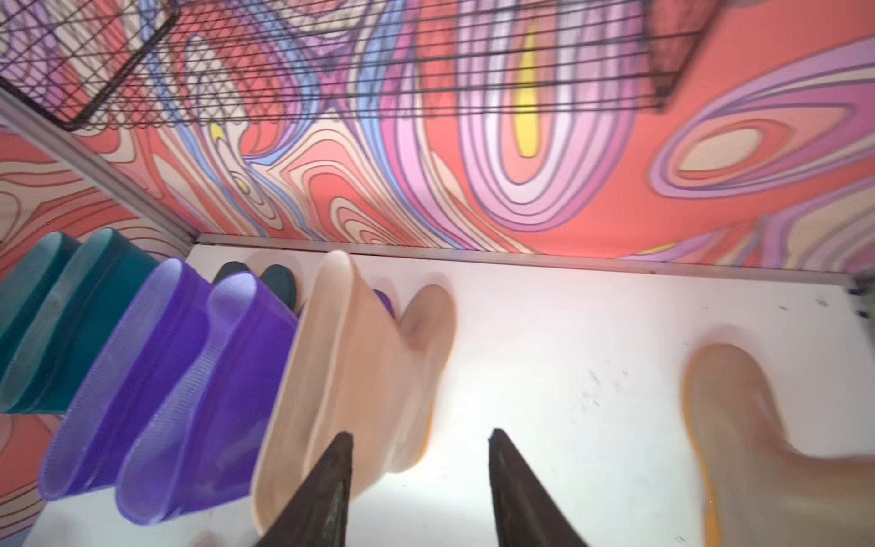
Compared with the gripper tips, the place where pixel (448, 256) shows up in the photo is higher.
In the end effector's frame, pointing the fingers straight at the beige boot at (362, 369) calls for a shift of 47 millimetres to the left and 78 millimetres down.
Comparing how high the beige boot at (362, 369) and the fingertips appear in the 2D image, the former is higher.
